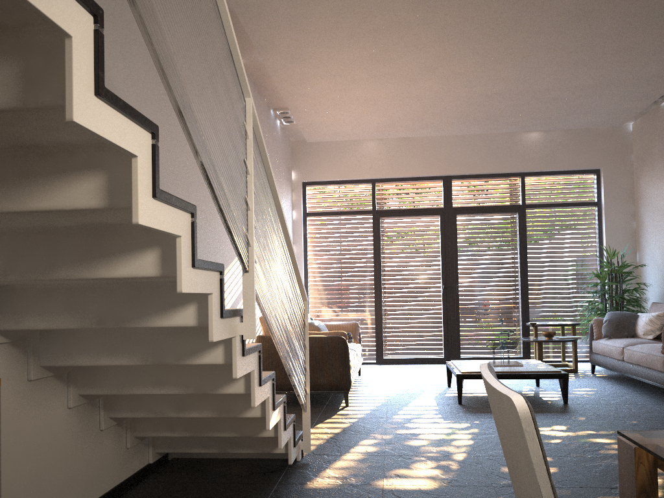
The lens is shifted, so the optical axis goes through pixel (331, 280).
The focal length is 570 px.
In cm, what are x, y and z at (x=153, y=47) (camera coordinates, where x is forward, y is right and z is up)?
(143, -44, 58)

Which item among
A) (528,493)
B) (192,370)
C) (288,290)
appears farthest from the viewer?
(288,290)

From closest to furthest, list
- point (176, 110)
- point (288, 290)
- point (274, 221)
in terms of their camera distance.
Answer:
1. point (176, 110)
2. point (274, 221)
3. point (288, 290)

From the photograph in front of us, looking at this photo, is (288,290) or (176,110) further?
(288,290)

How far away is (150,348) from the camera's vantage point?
2.39m

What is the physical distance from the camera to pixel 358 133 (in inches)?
327

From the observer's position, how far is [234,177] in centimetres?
213

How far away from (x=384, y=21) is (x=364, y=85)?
1.48 m

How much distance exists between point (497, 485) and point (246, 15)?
405 cm

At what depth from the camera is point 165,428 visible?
3281 millimetres

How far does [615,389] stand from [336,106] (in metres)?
4.58

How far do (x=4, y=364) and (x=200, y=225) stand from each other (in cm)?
251

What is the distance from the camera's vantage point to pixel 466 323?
8891mm

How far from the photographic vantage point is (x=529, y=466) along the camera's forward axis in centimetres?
77

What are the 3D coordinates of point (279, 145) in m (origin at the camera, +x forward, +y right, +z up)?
(8.04, -0.74, 1.89)

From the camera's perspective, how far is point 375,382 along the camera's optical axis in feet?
23.1

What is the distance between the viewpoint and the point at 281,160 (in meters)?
8.16

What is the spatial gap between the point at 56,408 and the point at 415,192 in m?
7.20

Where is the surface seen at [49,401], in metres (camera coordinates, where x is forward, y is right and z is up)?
(2.54, -1.25, -0.53)

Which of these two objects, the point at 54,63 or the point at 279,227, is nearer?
the point at 54,63

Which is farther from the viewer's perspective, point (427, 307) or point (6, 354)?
point (427, 307)

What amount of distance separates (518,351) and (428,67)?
472 cm

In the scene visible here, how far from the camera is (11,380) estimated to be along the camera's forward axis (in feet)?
7.52
